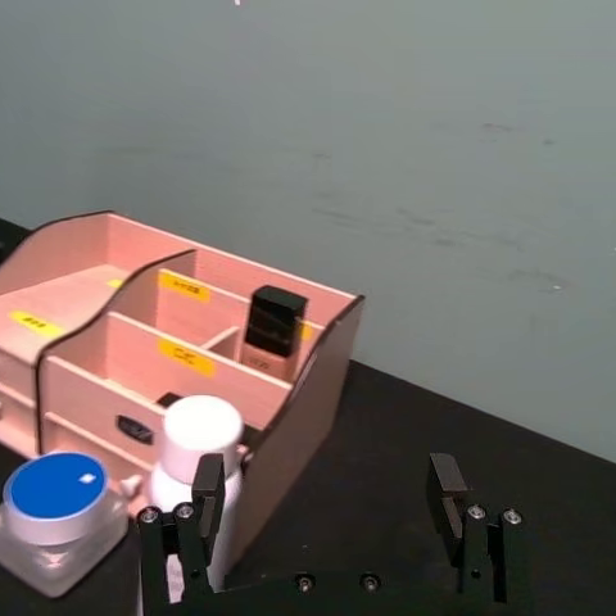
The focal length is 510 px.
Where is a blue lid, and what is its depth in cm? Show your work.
Pixel: (57, 487)
Endpoints: (5, 486), (105, 486)
Size in the image = 105 - 5 = 100 px
Physical size: about 5.4 cm
Depth = focal length * physical size / size in the image = 510 * 5.4 / 100 = 27.5 cm
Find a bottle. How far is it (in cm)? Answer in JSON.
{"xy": [202, 424], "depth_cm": 22.6}
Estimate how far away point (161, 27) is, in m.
0.60
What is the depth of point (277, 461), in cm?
33.7
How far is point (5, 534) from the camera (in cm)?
27.9
